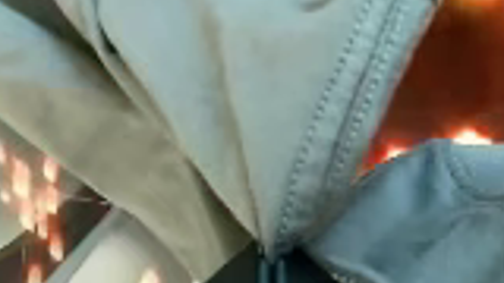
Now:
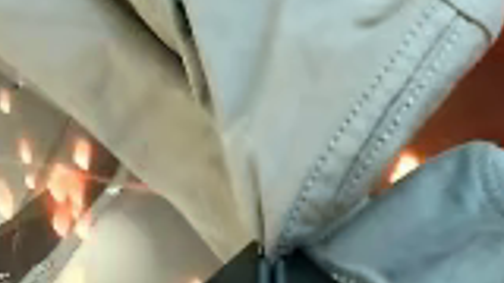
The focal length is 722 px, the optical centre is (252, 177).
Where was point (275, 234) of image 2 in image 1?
moved
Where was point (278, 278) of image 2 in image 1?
on the gripper
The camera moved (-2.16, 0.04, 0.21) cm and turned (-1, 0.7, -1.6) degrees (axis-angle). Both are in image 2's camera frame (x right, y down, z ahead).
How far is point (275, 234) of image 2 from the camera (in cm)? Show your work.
Match in image 1: it moved, so can't triangulate
Estimated depth ≈ 15.1 cm
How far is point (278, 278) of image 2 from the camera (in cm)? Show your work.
Match in image 1: it moves with the camera, so can't triangulate
Estimated depth ≈ 14.4 cm
